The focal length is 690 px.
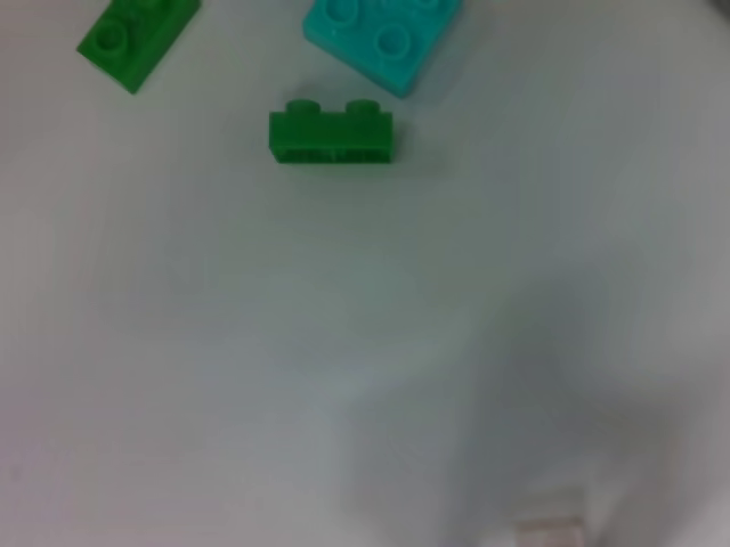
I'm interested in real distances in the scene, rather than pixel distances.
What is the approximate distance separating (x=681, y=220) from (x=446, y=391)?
0.255 ft

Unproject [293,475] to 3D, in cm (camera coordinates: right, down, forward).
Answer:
(-2.1, 5.3, 18.5)

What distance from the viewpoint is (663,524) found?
7.21 inches

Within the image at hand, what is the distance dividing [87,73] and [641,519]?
191 mm

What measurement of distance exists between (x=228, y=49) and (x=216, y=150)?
0.028 m

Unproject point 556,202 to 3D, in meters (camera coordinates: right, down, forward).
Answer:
(0.050, -0.020, 0.187)

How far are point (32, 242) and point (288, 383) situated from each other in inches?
3.12

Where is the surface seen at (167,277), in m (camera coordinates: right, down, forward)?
(-0.056, 0.000, 0.188)

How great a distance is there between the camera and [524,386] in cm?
18.5

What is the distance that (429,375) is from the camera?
18.6cm

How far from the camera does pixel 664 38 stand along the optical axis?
0.618 ft

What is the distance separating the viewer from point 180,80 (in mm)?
190

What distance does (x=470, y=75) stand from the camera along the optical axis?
18.9 cm

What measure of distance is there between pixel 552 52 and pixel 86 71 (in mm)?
127

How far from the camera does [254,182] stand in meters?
0.189

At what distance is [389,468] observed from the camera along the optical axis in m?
0.185

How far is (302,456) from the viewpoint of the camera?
0.185 meters

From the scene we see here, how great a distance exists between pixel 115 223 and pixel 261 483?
0.081m
